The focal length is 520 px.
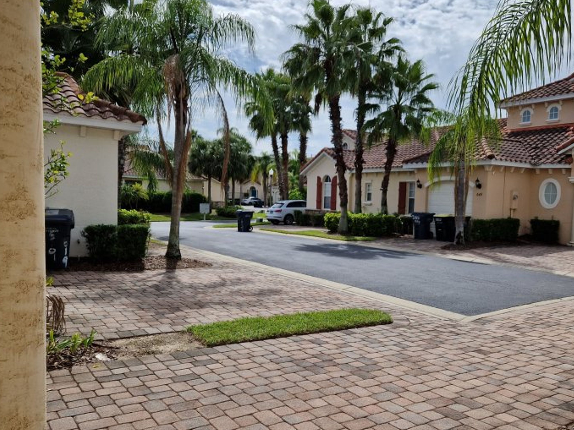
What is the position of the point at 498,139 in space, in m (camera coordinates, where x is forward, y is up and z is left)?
(16.27, 2.41, -6.75)

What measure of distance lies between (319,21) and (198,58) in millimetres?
12686

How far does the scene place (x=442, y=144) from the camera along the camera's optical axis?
18.1m

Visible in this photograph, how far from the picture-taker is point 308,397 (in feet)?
14.9

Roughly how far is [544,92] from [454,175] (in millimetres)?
7569

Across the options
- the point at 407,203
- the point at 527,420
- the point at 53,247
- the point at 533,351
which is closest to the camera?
the point at 527,420

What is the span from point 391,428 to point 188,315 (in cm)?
419

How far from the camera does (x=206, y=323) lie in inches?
276

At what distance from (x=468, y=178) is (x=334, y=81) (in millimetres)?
7175

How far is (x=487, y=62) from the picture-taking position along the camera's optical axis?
5312 mm

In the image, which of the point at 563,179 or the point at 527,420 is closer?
the point at 527,420

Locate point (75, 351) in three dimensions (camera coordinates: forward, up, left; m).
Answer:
(5.60, -1.45, 2.24)

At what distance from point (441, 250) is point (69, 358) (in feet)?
49.2

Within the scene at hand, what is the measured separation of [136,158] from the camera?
25.9 m

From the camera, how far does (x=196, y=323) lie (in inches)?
277

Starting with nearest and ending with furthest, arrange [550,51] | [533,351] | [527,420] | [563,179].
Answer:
[527,420], [550,51], [533,351], [563,179]

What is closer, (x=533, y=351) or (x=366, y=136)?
(x=533, y=351)

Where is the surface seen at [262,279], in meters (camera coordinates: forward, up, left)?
(11.20, -1.39, 0.51)

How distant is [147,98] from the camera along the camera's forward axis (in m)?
12.8

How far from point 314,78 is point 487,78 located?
1831cm

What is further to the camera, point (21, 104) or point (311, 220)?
point (311, 220)

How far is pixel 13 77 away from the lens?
7.28ft

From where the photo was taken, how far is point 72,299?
8317 millimetres
